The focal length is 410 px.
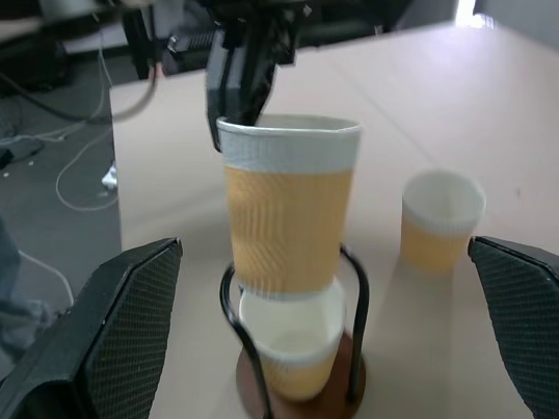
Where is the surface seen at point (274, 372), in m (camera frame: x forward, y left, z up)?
(0.268, 0.003, -0.106)

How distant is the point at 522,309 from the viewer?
81 mm

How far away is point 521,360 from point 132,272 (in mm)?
78

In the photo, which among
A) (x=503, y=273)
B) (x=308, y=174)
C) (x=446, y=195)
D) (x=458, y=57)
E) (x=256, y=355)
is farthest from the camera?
(x=458, y=57)

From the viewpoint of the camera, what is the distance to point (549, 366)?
0.07m

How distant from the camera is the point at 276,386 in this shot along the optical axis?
0.29 metres

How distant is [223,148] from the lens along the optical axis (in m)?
0.19

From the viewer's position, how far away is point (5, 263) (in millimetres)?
922

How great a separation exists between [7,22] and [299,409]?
1.112 ft

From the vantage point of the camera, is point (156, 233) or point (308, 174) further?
point (156, 233)

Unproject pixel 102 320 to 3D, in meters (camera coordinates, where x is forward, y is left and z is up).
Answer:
(0.065, 0.028, -0.018)

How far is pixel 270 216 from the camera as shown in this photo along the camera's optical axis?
0.19 meters

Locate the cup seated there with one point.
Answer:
(291, 351)

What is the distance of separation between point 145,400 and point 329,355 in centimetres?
20.7

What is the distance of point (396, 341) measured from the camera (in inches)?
13.63

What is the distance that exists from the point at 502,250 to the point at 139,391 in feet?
0.26

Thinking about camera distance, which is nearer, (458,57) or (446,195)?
(446,195)

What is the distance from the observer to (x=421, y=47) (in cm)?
78.6
